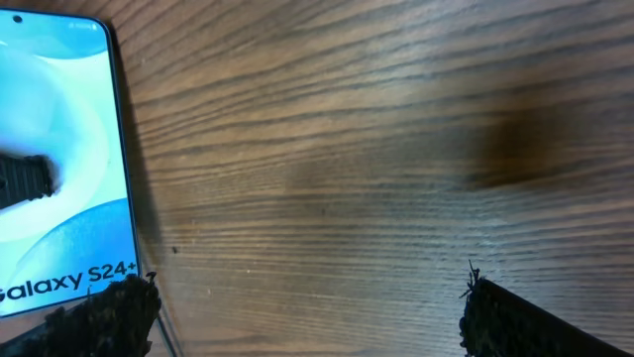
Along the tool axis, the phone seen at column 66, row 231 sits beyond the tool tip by 7.8 centimeters.
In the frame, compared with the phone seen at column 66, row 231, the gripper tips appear lower.
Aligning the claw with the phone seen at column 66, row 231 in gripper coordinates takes 14.0 centimeters left and 3.1 centimeters down.
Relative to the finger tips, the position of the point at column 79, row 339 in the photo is lower.
